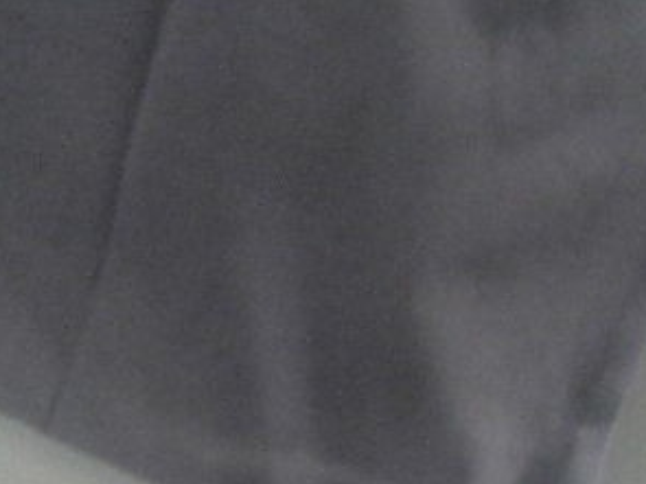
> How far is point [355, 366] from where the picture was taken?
229 millimeters
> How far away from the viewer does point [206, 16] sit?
229 millimeters
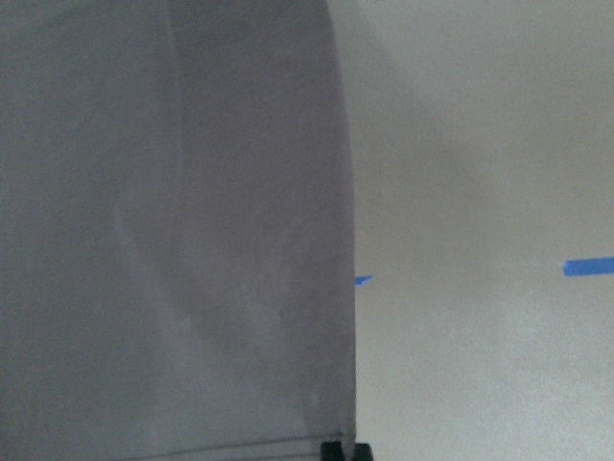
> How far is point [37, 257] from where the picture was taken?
316 millimeters
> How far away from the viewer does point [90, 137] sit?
315 millimeters
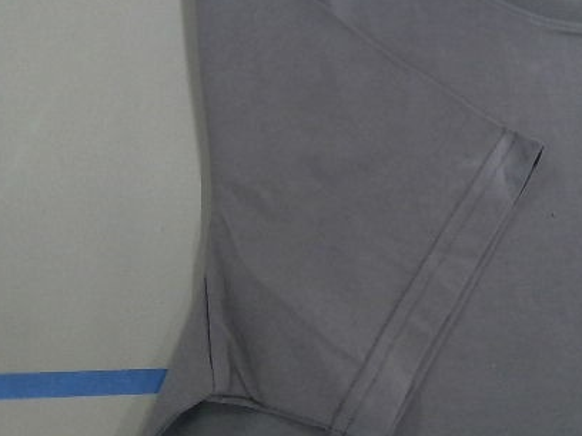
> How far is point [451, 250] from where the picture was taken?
310 millimeters
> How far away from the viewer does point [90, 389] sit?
280 millimeters
